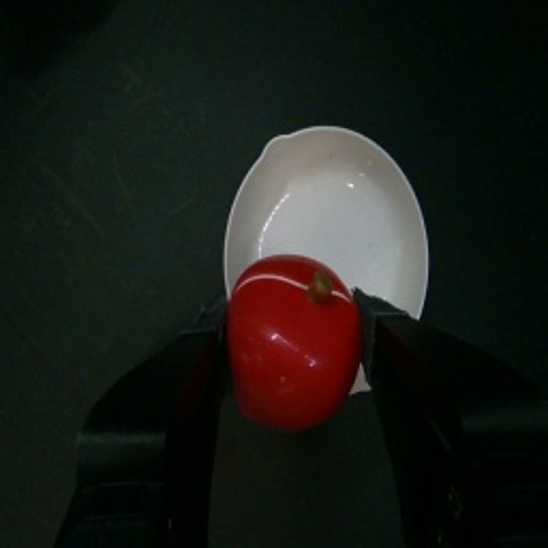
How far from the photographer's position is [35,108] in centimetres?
23.3

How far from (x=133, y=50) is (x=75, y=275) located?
0.12m

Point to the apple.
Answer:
[294, 339]

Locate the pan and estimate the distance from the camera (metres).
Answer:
(328, 219), 0.209 metres

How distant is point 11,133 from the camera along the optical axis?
23.2 cm

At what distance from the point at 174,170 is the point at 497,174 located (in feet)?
0.69

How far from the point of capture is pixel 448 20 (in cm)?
22.5

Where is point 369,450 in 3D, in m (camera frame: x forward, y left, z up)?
(0.203, -0.057, -0.081)

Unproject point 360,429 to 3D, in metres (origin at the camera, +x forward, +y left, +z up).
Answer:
(0.205, -0.052, -0.072)

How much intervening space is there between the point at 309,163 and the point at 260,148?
0.04m

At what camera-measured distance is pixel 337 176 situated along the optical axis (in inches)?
8.16

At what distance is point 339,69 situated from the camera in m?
0.23

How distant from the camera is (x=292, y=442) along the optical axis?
206mm

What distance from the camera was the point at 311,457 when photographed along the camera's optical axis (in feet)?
0.67

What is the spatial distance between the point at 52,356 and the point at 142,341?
0.197 ft

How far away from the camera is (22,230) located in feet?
0.74
